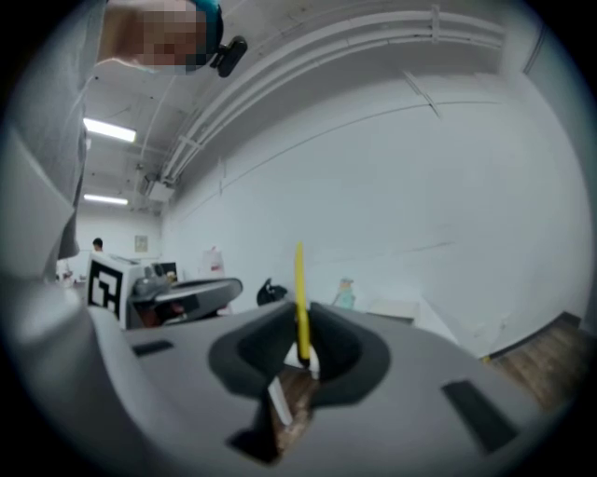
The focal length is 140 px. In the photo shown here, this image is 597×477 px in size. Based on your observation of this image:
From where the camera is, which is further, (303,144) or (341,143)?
(303,144)

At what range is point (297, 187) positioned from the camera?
1.126 meters

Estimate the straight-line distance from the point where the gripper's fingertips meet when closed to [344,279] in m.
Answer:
0.718

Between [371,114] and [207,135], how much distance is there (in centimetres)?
187.2

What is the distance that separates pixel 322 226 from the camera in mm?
1015

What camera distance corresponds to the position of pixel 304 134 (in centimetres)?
111.9

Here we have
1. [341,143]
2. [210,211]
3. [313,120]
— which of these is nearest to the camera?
[341,143]

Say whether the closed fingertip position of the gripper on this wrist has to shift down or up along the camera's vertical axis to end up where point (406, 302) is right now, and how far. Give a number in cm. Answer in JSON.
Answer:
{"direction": "down", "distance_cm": 27.6}

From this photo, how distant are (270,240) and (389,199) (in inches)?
38.58

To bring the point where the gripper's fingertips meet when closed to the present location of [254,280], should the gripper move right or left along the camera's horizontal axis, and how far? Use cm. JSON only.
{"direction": "left", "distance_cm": 47.3}

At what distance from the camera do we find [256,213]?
4.358 feet

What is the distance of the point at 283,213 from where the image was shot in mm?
1179

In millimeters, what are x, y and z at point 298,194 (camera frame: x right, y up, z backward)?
(-37, 330, -1118)

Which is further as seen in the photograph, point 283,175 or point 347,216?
point 283,175

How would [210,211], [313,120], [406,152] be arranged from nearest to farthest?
[406,152], [313,120], [210,211]

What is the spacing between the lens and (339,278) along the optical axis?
3.084ft

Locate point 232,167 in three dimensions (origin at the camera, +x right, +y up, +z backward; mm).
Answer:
(-929, 897, -1648)

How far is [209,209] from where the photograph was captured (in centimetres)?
179.5

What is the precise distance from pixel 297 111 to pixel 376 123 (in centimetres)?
87.7

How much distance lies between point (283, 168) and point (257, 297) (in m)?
1.077

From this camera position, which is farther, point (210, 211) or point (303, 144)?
point (210, 211)

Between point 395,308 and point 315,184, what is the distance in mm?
953

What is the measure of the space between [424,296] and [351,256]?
1.806ft

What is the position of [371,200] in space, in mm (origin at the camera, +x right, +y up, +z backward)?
(457, 224, -861)

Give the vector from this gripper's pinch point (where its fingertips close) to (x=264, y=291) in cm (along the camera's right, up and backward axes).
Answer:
(-23.7, -31.0, -73.6)

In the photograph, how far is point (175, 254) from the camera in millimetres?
2569

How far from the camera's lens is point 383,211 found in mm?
822
